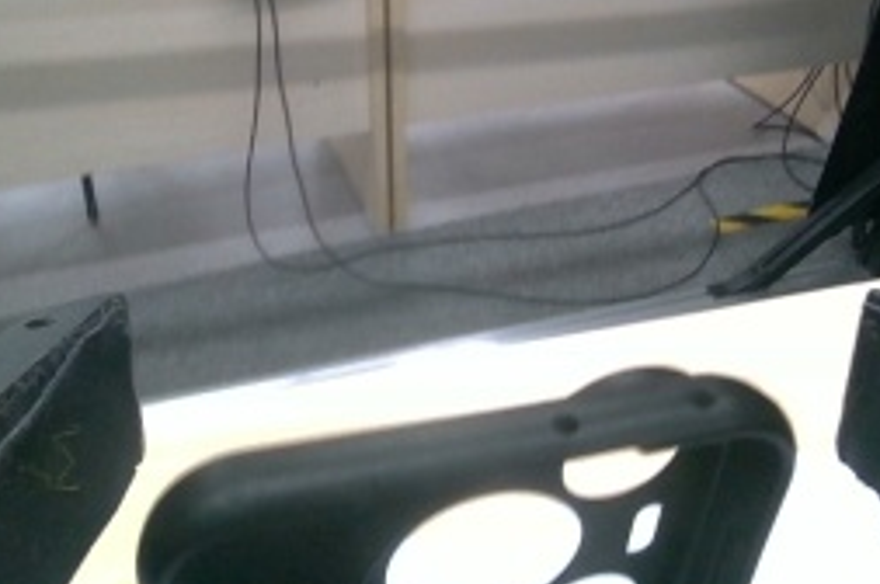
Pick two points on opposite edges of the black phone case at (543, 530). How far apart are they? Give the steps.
Real span ≈ 7.7 cm
Edges: (147, 530), (766, 530)
Span in the image = 766 - 147 = 619 px
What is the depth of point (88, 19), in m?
1.15
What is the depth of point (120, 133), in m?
1.27
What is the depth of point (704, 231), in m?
1.66
